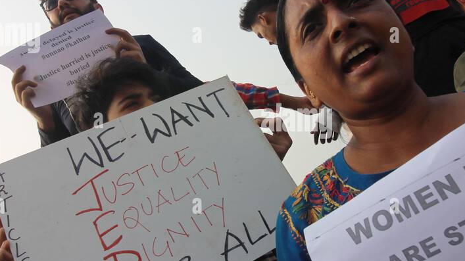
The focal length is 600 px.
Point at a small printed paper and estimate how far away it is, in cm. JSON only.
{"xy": [62, 56], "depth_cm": 149.0}
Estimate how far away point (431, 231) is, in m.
0.78
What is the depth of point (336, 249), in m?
0.81
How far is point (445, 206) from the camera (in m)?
0.79
